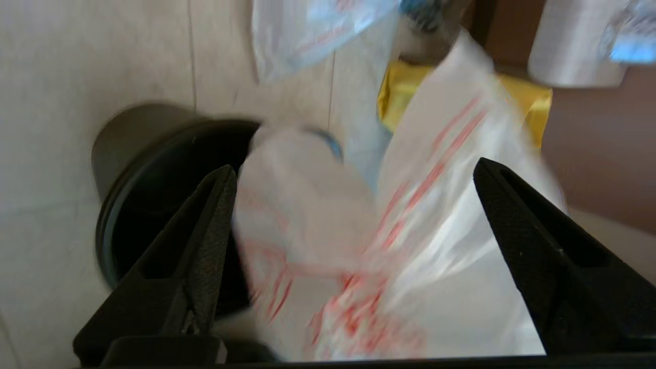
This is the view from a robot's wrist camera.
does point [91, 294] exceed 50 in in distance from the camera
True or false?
False
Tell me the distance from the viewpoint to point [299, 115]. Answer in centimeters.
70.6 cm
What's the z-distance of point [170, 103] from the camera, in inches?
21.1 in
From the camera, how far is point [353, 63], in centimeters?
74.9 cm
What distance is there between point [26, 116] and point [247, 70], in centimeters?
31.9 cm
